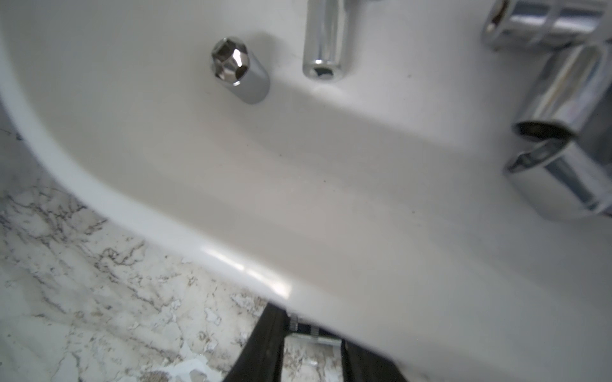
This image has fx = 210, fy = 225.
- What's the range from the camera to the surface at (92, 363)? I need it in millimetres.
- approximately 125 millimetres
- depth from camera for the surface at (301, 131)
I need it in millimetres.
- approximately 95 millimetres
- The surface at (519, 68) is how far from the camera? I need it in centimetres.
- approximately 8.1 centimetres
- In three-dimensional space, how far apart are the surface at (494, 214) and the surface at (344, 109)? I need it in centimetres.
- approximately 7.1 centimetres
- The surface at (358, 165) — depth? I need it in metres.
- approximately 0.092 metres
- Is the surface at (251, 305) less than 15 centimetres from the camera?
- yes
